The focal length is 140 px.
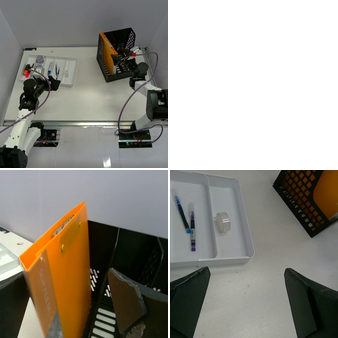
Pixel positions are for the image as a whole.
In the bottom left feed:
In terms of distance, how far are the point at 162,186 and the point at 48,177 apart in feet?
1.29

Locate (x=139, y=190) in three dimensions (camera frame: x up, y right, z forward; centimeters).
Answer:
(17.6, 15.2, 38.7)

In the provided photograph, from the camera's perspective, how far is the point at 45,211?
59.8 centimetres

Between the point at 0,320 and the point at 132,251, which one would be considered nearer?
the point at 0,320

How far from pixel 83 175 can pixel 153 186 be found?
0.22 metres

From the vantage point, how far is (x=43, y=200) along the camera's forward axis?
1.895ft

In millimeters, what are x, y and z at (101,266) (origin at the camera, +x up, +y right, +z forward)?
(-32, 43, 350)

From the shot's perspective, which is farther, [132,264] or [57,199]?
[57,199]

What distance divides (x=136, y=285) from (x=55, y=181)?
529 mm

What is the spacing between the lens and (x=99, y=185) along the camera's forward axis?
17.11 inches

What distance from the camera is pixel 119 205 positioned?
0.43 meters

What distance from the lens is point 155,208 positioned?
385 millimetres

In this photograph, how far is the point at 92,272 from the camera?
14.58 inches

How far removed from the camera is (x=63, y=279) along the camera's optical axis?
170mm

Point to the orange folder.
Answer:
(64, 285)

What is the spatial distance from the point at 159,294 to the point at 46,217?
23.57 inches

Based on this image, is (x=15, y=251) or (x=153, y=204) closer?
(x=153, y=204)

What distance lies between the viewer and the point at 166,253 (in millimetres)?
279

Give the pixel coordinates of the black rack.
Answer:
(160, 271)
